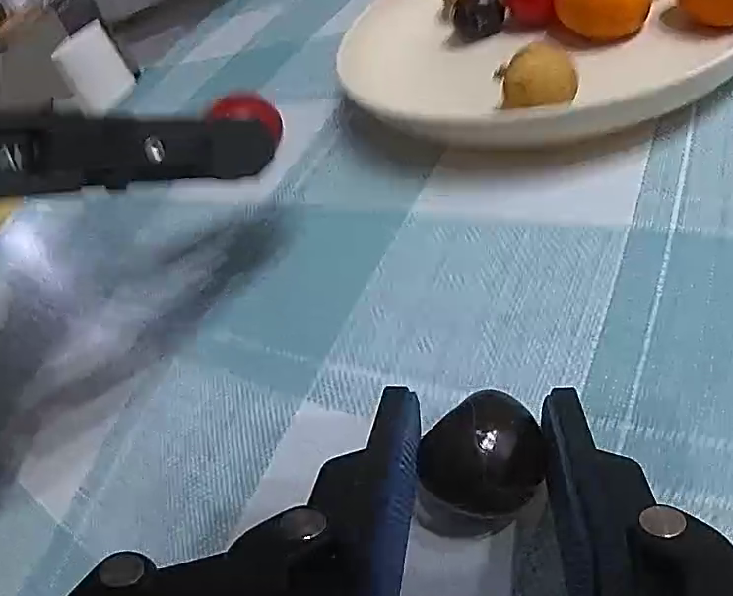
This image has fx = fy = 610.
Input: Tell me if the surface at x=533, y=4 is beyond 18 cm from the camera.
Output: yes
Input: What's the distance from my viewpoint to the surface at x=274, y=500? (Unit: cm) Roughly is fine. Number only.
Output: 16
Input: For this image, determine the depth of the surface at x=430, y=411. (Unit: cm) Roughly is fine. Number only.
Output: 15
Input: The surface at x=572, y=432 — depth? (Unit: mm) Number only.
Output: 100
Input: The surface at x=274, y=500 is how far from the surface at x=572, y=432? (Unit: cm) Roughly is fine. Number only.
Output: 9
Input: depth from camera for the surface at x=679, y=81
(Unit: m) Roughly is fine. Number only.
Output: 0.15
